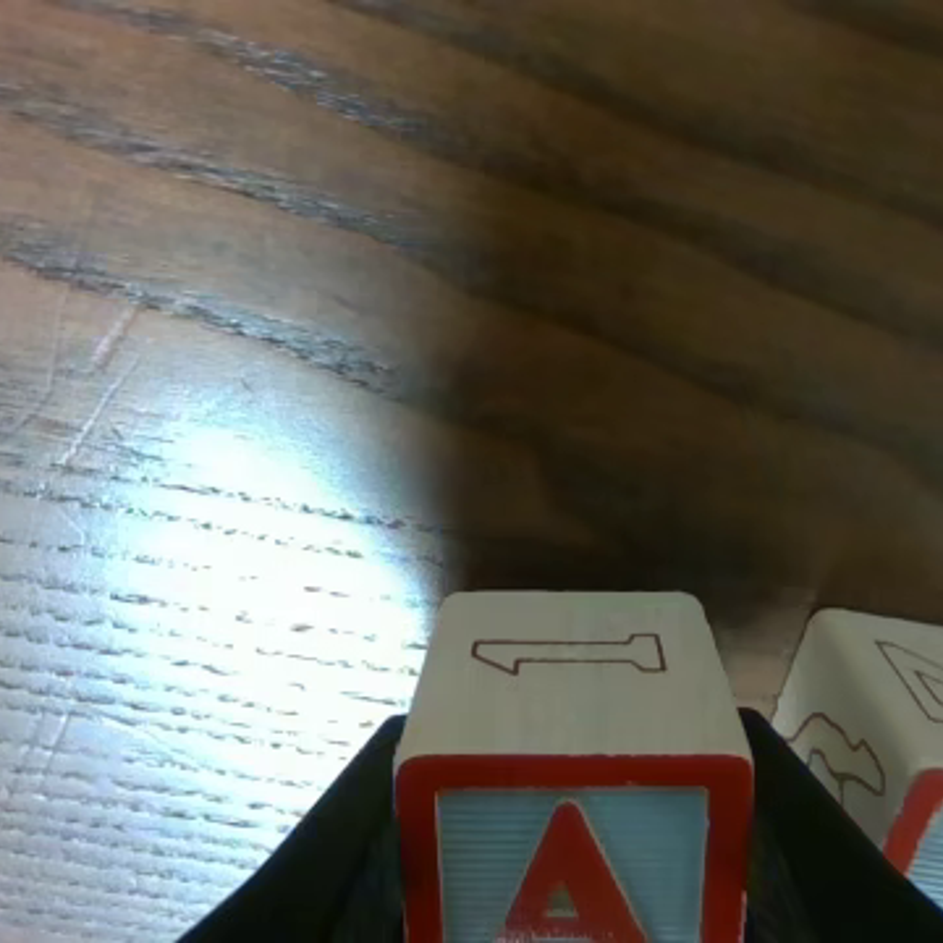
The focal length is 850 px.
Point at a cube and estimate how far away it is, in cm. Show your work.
Pixel: (572, 758)
Endpoints: (396, 767), (750, 767)
Span in the image = 750 − 396 = 354 px
Real span ≈ 3.1 cm
Distance = focal length × real span / span in the image = 850 × 3.1 / 354 = 7.4 cm
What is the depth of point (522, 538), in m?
0.105
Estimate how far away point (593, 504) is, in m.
0.104
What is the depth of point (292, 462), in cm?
10.0
